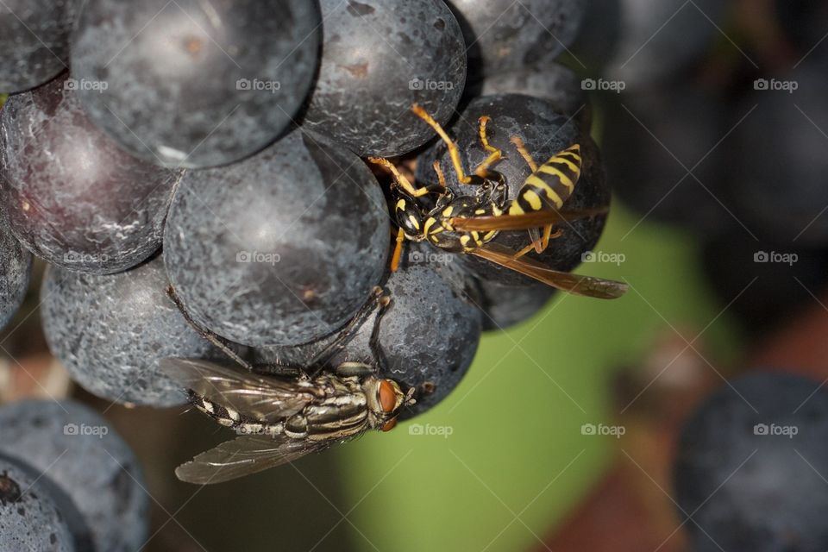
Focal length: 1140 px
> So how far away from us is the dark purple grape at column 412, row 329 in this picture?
7.8 cm
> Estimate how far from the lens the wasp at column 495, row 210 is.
7.9 cm
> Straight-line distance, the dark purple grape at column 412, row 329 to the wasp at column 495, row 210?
1.0 cm
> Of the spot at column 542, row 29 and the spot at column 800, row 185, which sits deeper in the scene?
the spot at column 800, row 185
